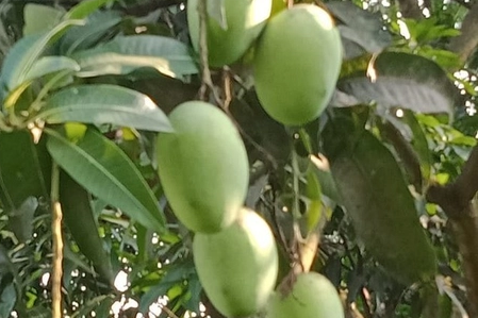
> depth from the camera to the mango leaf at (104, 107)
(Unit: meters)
0.911 m
